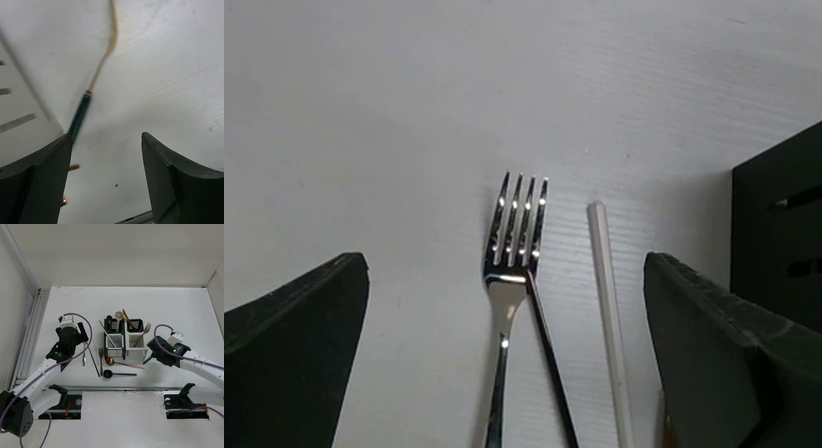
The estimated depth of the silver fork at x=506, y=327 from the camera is two hundred seventy-two millimetres.
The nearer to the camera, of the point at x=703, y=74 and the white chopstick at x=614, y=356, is the white chopstick at x=614, y=356.
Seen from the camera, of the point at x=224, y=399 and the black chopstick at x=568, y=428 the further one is the black chopstick at x=568, y=428.
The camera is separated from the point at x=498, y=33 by three hundred two millimetres.
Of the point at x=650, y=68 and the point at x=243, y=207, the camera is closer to the point at x=243, y=207.
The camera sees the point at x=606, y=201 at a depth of two hundred ninety-four millimetres.
